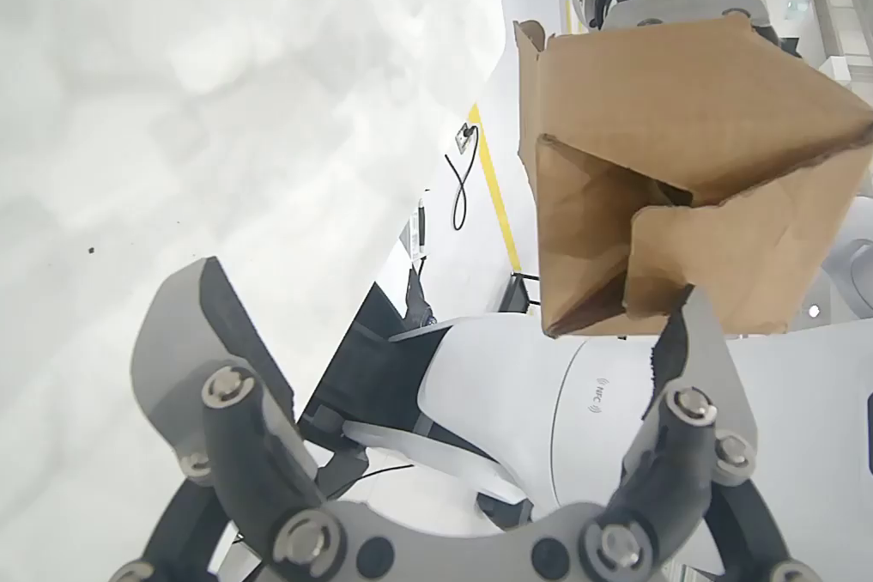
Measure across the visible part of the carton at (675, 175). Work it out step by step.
Real span: about 8.4 cm
Edge pixels: (529, 180), (867, 170)
Span in pixels = sqrt((867 - 529)^2 + (180 - 170)^2) = 338 px
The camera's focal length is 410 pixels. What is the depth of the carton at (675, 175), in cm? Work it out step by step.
Distance = focal length * real span / span in pixels = 410 * 8.4 / 338 = 10.2 cm
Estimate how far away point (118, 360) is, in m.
0.22
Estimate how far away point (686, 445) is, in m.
0.07
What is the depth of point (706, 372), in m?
0.09
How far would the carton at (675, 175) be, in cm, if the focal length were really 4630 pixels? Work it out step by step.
Distance = focal length * real span / span in pixels = 4630 * 8.4 / 338 = 115.1 cm
